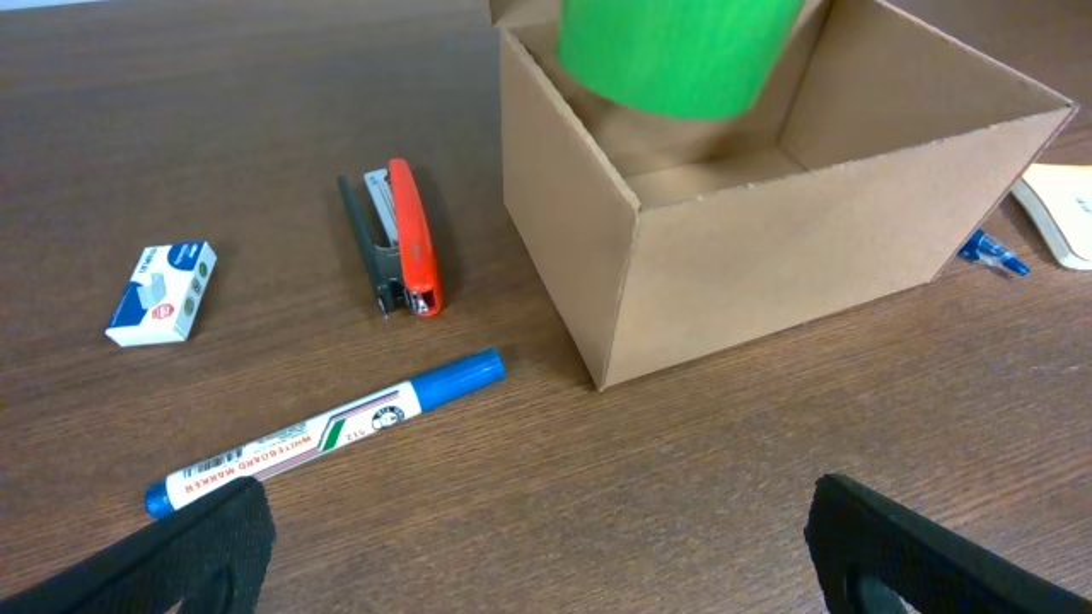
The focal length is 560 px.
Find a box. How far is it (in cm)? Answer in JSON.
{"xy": [714, 231], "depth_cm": 17.7}
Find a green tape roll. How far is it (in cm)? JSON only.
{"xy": [676, 57], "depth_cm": 18.6}
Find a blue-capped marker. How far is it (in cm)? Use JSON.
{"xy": [338, 427], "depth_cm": 21.4}
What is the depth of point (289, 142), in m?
0.35
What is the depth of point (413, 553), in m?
0.20
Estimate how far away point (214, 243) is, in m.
0.29
